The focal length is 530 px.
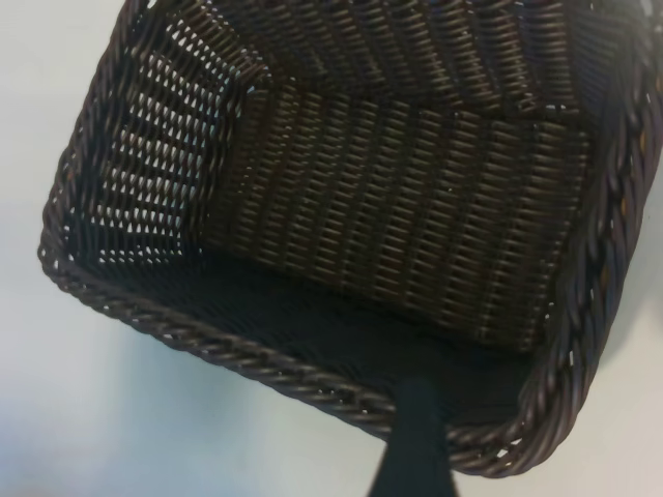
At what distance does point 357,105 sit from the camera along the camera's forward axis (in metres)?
0.342

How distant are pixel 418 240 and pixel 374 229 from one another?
28 mm

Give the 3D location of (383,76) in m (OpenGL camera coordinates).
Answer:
(0.029, 0.094, -0.311)

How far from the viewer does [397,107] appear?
332 millimetres

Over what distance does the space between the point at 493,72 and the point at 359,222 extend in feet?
0.370

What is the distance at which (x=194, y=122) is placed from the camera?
341 millimetres

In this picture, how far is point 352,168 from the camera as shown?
1.100ft

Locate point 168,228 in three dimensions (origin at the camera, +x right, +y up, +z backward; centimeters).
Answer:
(-10.6, 0.6, -34.0)

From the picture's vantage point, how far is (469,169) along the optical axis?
0.307m

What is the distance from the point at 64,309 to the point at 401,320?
1.007ft

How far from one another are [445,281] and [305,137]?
0.133 m

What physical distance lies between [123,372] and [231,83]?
228 millimetres

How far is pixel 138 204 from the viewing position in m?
0.317

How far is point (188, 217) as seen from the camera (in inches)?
13.84

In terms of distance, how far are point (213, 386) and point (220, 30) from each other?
231 mm

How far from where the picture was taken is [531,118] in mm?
298

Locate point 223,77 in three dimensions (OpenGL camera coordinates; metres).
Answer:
(-0.073, 0.105, -0.350)

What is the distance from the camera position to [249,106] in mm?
365
